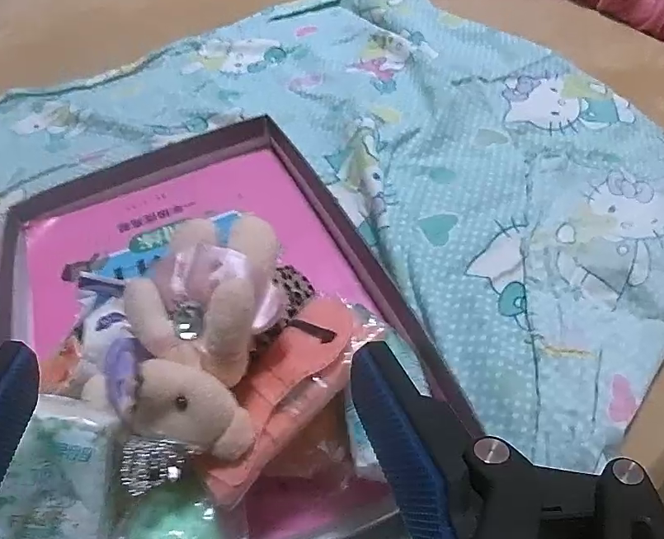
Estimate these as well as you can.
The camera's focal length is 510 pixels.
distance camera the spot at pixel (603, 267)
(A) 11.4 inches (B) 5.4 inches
(A)
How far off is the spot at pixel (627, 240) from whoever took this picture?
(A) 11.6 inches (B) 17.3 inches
(A)
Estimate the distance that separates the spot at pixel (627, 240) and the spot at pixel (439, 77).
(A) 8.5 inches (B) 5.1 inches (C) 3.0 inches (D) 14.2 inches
(A)
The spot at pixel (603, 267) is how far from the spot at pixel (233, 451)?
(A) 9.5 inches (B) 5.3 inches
(A)
